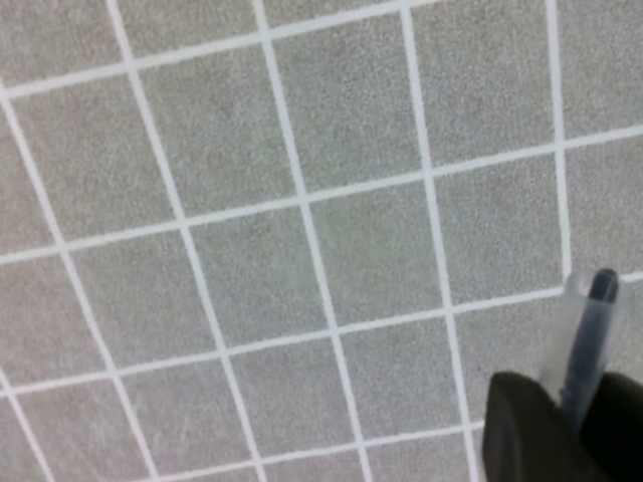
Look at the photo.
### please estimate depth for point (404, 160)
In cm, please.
18.3

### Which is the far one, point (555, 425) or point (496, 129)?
point (496, 129)

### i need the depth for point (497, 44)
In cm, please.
17.0

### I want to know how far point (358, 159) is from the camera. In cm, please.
18.3

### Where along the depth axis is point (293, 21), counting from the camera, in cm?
16.8

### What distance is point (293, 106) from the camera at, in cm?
17.7

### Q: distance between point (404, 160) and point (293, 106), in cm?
3.6

